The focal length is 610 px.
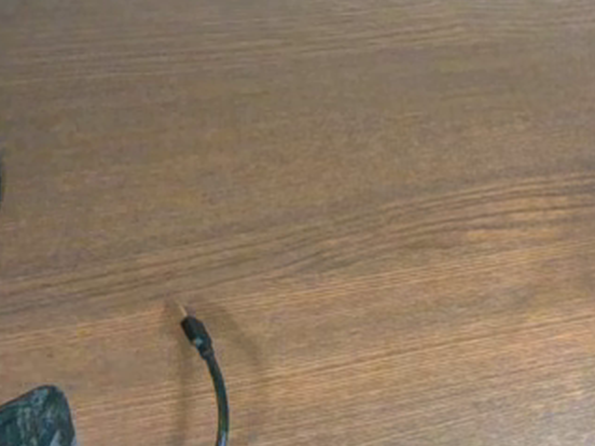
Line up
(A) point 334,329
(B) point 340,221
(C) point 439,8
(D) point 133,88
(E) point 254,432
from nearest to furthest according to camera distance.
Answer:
1. (E) point 254,432
2. (A) point 334,329
3. (B) point 340,221
4. (D) point 133,88
5. (C) point 439,8

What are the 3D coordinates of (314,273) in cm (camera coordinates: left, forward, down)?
(-1.2, 39.8, 3.3)

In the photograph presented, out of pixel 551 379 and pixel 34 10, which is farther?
pixel 34 10

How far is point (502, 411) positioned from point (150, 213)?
0.851 feet

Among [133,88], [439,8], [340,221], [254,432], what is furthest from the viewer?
[439,8]

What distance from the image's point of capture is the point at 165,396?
369 mm

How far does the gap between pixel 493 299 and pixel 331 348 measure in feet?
0.368

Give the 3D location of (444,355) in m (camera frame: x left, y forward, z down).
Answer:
(-0.094, 0.376, 0.084)

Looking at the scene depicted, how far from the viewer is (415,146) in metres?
0.438

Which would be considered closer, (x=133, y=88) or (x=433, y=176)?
(x=433, y=176)

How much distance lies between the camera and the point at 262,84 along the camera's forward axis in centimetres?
45.9

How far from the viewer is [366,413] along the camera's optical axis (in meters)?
0.363

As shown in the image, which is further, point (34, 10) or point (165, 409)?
point (34, 10)

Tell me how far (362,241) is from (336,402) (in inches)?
4.16

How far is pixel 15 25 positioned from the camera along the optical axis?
480 mm

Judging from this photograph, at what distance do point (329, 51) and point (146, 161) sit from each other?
16.2cm

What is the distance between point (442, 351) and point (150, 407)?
0.179m

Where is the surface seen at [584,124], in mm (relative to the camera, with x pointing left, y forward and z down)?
(-224, 447, -77)

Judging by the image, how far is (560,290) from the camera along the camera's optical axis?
393mm

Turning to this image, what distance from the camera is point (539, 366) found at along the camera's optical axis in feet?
1.221

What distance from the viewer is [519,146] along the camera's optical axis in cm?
43.8

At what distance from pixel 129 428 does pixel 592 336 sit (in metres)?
0.292

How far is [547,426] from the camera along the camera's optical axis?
35.7cm
